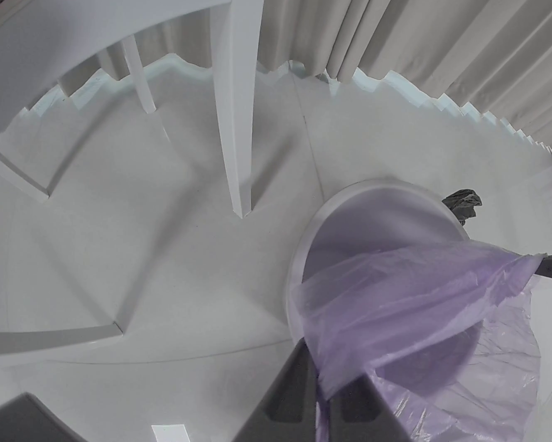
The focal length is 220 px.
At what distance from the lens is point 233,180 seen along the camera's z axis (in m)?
0.295

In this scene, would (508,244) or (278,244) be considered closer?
(278,244)

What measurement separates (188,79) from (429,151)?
0.759 meters

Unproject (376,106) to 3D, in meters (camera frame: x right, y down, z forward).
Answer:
(0.309, -0.372, 0.592)

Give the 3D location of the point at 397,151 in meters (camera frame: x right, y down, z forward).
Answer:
(0.342, -0.204, 0.537)

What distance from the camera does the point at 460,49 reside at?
0.419 m

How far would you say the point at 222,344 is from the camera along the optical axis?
342 mm

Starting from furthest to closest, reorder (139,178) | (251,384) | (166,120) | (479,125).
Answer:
(479,125)
(166,120)
(139,178)
(251,384)

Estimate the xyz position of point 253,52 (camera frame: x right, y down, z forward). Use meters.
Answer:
(-0.021, -0.122, 0.135)

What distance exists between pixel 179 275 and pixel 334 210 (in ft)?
1.033

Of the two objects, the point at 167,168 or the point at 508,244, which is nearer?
the point at 167,168

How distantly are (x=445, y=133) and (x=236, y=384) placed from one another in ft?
3.195

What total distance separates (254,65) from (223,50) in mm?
28

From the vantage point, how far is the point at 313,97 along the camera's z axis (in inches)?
22.27

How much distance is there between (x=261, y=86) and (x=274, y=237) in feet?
1.431

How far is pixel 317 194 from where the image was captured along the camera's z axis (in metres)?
0.458

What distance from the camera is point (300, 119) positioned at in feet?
1.733

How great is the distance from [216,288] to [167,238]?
13.2cm

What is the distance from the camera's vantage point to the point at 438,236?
21.8 cm

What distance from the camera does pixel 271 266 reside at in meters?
0.397

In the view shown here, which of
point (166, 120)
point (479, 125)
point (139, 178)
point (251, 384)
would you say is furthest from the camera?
point (479, 125)

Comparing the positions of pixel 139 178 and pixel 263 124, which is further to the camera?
pixel 263 124

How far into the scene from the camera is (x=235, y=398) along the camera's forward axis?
0.311 meters
